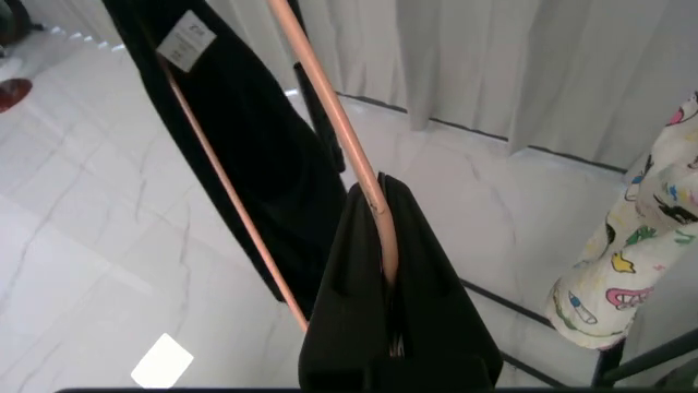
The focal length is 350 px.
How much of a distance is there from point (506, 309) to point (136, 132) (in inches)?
74.02

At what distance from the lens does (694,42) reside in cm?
87.3

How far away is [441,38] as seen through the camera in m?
1.230

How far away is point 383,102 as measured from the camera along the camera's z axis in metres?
1.600

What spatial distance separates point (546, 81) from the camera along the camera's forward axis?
113.6 cm

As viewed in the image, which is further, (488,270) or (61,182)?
(61,182)

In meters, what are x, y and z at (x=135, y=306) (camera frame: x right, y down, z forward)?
(-0.752, 0.390, 1.249)

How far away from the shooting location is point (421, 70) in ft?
4.313

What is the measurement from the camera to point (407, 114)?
5.077ft

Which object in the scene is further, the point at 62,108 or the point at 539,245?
the point at 62,108

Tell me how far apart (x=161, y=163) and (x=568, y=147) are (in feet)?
5.624

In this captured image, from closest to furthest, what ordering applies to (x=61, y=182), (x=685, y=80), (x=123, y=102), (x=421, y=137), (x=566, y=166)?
(x=685, y=80), (x=566, y=166), (x=421, y=137), (x=61, y=182), (x=123, y=102)

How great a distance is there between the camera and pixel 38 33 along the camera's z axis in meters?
2.813

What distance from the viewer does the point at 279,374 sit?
1035 mm

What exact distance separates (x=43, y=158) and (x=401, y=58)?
1932 mm

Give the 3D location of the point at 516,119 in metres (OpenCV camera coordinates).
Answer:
(0.604, -0.275, 1.244)

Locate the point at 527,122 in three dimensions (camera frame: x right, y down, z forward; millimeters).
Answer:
(648, -265, 1253)

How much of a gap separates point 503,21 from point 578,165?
1.904 ft

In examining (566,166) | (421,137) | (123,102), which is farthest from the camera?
(123,102)

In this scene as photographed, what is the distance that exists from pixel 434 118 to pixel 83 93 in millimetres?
2130

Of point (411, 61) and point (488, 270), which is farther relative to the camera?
point (411, 61)

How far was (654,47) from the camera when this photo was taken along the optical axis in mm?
925

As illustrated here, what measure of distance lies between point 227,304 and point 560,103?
1.309 m
